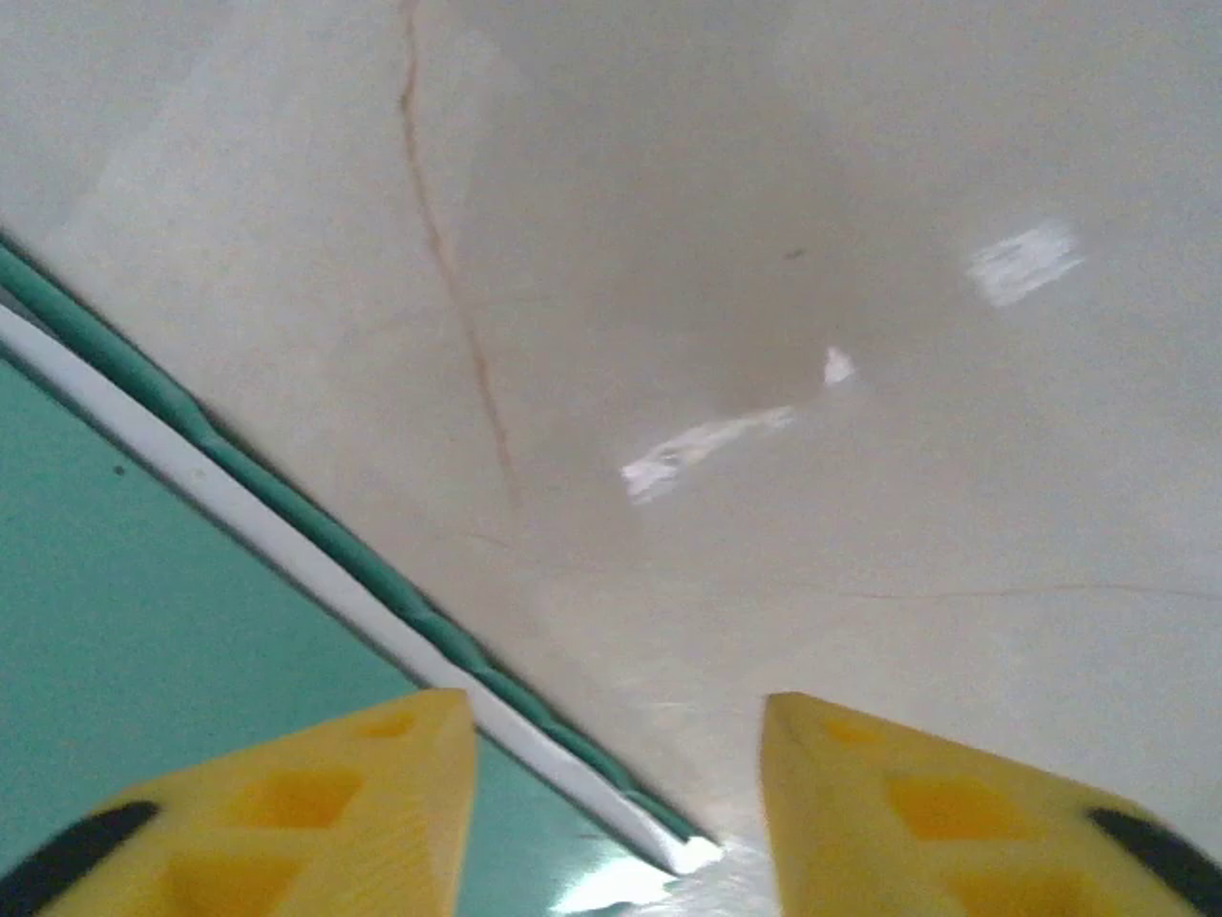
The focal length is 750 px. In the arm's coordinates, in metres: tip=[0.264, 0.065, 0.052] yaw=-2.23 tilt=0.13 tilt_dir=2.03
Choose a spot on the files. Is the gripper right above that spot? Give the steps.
Files: pixel (287, 547)
Going straight down, the gripper lands at: (630, 531)
Error right in the picture ~ -0.060 m
Error up in the picture ~ -0.005 m
Picture right, in the arm's axes = (cos(yaw), sin(yaw)) = (cos(-2.23), sin(-2.23)) = (-0.612, -0.790)
Picture up, in the arm's axes = (-sin(yaw), cos(yaw)) = (0.790, -0.612)
Move = error right * picture right + error up * picture up = -0.060 * (-0.612, -0.790) + (-0.005) * (0.790, -0.612) = (0.033, 0.050) m
Target = tip + move = (0.264, 0.065) + (0.033, 0.050) = (0.297, 0.115) m
Length of the move = sqrt(0.033**2 + 0.050**2) = 0.060 m
Lined up (within 0.02 m)? 0.060 >= 0.02, so no
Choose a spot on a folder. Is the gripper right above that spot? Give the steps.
Folder: pixel (153, 650)
Going straight down, the gripper lands at: (630, 531)
Error right in the picture ~ -0.094 m
Error up in the picture ~ -0.032 m
Picture right, in the arm's axes = (cos(yaw), sin(yaw)) = (cos(-2.23), sin(-2.23)) = (-0.612, -0.790)
Picture up, in the arm's axes = (-sin(yaw), cos(yaw)) = (0.790, -0.612)
Move = error right * picture right + error up * picture up = -0.094 * (-0.612, -0.790) + (-0.032) * (0.790, -0.612) = (0.032, 0.094) m
Target = tip + move = (0.264, 0.065) + (0.032, 0.094) = (0.296, 0.159) m
Length of the move = sqrt(0.032**2 + 0.094**2) = 0.099 m
Lined up (within 0.02 m)? 0.099 >= 0.02, so no
